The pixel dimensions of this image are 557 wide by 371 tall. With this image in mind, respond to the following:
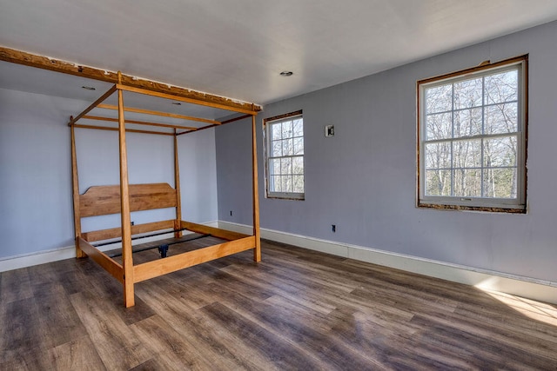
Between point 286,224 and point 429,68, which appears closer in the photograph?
point 429,68

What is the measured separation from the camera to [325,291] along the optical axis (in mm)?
2795

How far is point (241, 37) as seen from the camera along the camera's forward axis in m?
2.44

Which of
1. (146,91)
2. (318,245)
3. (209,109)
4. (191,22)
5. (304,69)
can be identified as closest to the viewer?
(191,22)

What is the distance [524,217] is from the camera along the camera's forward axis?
2512mm

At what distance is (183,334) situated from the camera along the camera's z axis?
2.11 m

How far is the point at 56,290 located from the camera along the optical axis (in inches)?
117

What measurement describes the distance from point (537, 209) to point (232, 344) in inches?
115

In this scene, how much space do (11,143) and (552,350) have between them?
6.11 m

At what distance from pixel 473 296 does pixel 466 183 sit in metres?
1.16

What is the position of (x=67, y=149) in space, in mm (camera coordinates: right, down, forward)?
(-3289, -556, 4141)

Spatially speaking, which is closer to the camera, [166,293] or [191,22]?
[191,22]

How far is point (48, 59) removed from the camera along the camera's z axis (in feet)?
8.86

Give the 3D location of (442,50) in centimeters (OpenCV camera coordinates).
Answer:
(176, -145, 286)

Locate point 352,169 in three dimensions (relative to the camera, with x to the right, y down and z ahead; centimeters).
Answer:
(104, -22, 377)

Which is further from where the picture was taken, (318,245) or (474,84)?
(318,245)

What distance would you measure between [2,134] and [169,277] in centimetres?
304

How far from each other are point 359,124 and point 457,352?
8.91 ft

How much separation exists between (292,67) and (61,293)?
365 cm

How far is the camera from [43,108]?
3926 millimetres

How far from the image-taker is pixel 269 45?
8.54ft

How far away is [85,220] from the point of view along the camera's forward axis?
14.1 feet

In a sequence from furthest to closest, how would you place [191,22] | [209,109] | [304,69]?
[209,109], [304,69], [191,22]
